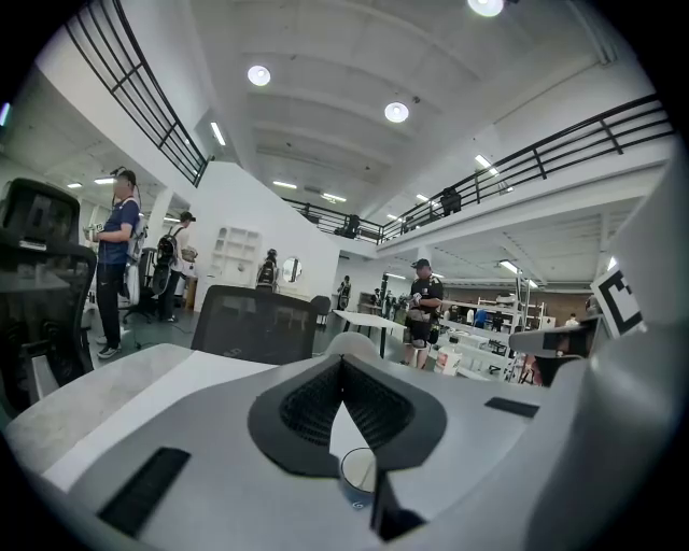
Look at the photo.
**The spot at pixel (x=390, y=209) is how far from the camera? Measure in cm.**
557.6

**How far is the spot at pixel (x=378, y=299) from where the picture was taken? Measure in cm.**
550.6

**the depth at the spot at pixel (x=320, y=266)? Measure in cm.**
353.8

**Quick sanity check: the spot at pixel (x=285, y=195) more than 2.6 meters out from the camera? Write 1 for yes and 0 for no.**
1

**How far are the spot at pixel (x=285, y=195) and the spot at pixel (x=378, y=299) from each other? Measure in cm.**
492.9

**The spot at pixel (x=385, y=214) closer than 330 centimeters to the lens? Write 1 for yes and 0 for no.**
0

